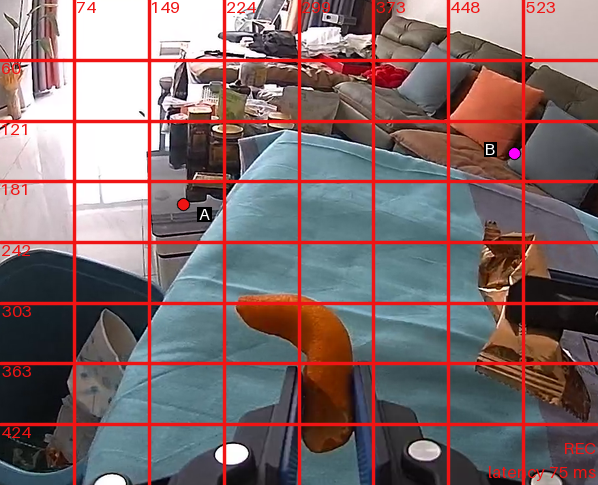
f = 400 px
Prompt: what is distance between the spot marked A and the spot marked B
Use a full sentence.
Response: The actual distance between the spot marked A and the spot marked B is close to 147.6cm.

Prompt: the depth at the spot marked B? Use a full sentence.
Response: In this image, the depth of the spot marked B is roughly 162.7cm.

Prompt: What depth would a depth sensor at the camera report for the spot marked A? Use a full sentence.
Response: From the lens, the spot marked A is about 91.9cm away.

